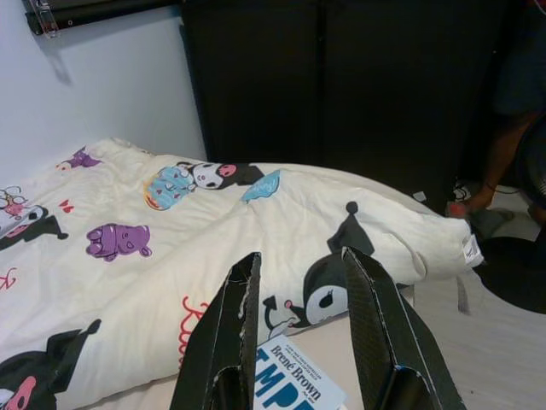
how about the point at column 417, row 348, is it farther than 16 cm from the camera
no
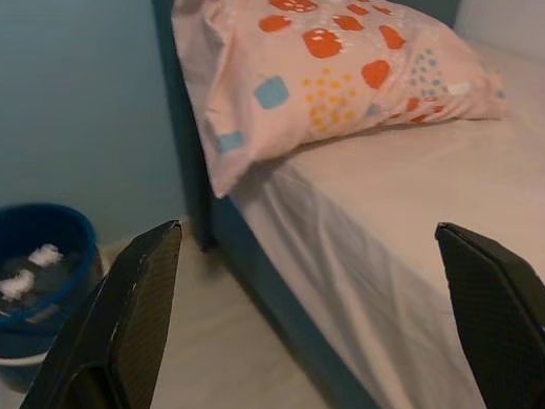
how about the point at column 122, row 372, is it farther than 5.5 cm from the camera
yes
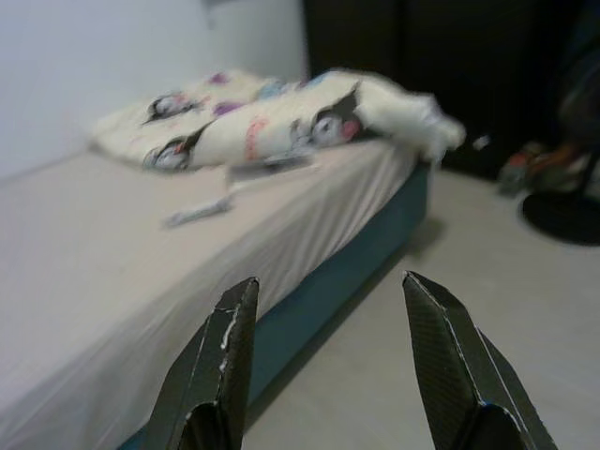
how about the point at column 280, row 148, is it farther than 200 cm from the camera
no
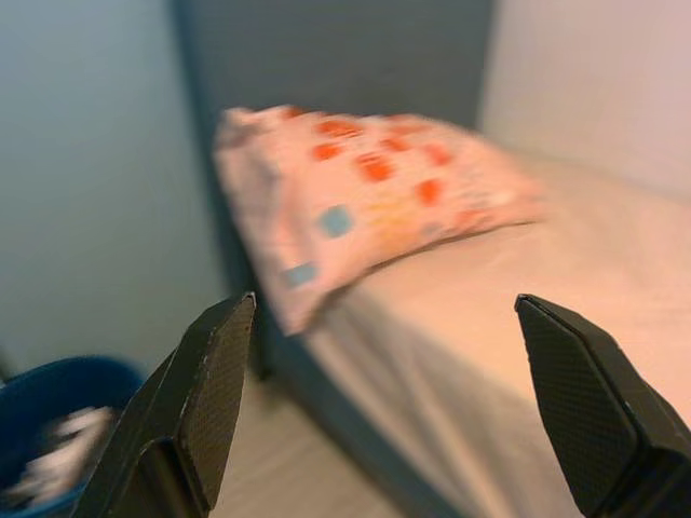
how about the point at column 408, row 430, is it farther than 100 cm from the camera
no
